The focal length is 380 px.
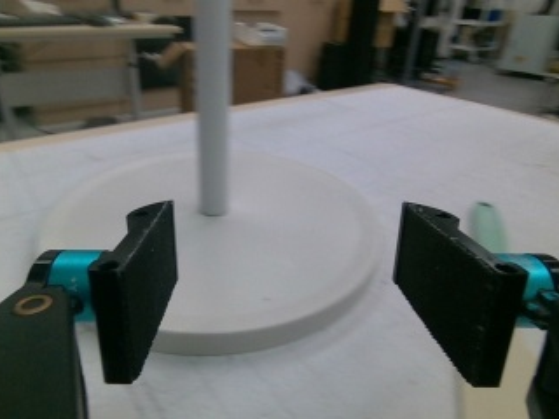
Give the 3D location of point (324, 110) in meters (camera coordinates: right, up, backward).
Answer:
(0.058, 0.131, -0.509)

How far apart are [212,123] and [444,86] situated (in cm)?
397.2

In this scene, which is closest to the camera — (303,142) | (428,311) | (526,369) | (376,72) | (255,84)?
(428,311)

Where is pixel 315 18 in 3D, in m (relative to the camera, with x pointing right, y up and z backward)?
(0.291, 1.591, -3.174)

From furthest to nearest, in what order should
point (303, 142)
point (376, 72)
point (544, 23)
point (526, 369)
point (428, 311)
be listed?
point (544, 23) > point (376, 72) > point (303, 142) > point (526, 369) > point (428, 311)

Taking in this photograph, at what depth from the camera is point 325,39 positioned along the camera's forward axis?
332.2 centimetres

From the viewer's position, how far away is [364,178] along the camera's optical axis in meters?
0.327

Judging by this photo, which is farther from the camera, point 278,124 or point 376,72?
point 376,72

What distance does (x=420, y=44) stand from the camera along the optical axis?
3798 millimetres

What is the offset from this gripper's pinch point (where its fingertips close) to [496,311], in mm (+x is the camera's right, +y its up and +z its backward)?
(39, -11, 42)

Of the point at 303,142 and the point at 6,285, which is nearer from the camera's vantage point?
the point at 6,285

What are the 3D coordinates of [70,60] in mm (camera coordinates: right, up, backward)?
(-1278, 915, -2213)

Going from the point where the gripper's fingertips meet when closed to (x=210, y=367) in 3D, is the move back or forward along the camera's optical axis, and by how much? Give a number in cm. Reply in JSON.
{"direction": "forward", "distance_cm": 4.0}

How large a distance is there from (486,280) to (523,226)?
243 mm

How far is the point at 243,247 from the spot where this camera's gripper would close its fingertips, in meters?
0.101

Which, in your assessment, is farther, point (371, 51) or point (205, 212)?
point (371, 51)

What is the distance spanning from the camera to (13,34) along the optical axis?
1192 millimetres

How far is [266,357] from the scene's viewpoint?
16.1 centimetres

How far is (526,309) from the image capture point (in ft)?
0.248

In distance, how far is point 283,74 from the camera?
6.500 ft

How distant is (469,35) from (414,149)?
5581mm

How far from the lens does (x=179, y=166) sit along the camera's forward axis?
30.0cm

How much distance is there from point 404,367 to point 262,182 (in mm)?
163

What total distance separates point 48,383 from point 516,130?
0.554 meters

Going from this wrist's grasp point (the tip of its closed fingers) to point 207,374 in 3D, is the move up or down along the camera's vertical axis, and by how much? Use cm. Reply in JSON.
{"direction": "down", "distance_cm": 5.9}

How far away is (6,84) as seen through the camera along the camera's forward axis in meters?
1.544
